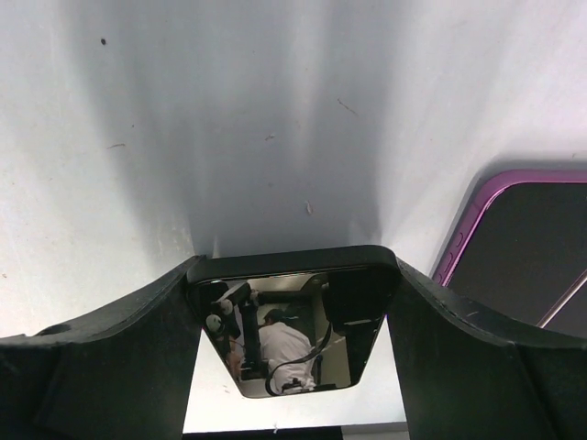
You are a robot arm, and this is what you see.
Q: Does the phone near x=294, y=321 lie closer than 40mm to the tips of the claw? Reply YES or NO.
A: YES
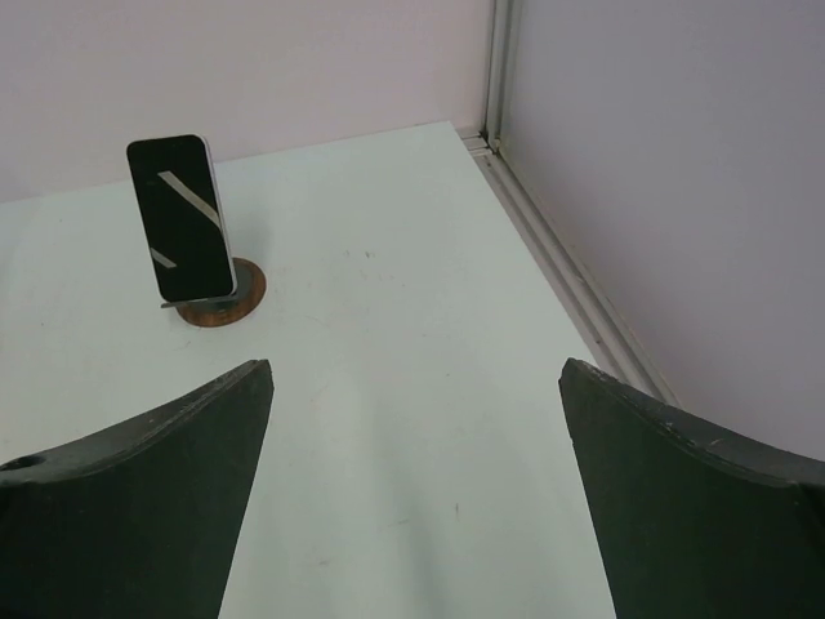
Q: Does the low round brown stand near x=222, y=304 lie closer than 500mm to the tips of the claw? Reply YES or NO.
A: YES
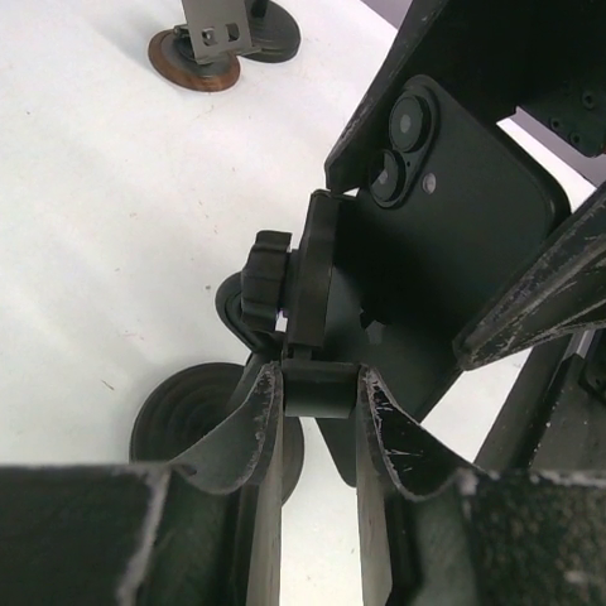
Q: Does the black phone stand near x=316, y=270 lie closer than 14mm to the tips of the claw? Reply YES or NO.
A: NO
